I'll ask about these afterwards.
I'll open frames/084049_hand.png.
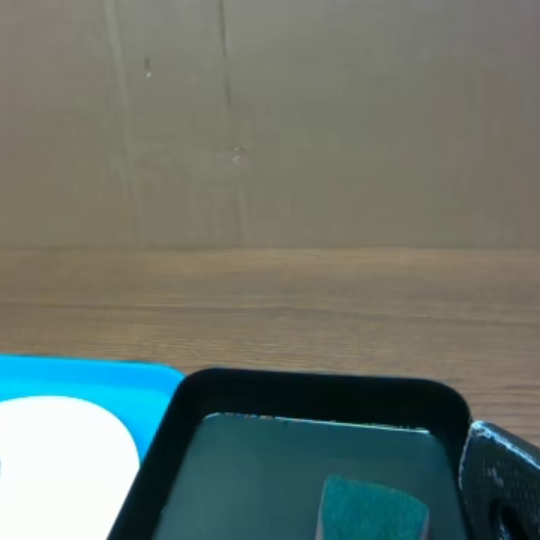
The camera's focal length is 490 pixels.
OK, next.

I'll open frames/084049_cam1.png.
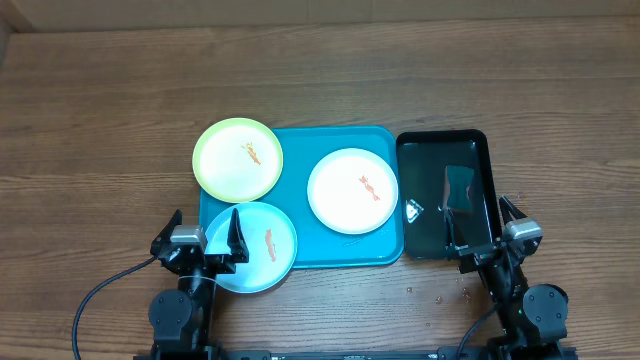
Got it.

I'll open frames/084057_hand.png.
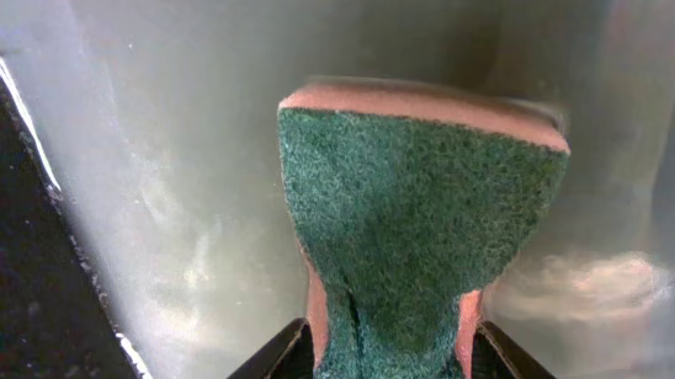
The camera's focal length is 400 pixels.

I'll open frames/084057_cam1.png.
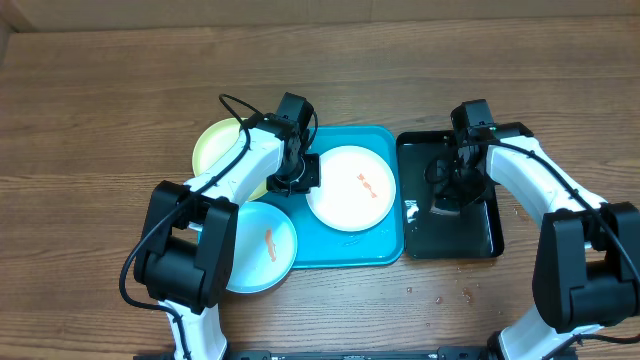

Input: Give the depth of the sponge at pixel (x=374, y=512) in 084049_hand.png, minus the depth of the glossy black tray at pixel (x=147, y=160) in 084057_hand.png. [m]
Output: 0.146
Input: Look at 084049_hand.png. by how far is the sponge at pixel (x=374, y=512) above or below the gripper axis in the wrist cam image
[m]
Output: down 0.147
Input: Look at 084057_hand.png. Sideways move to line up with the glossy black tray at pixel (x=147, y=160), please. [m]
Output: left 0.063
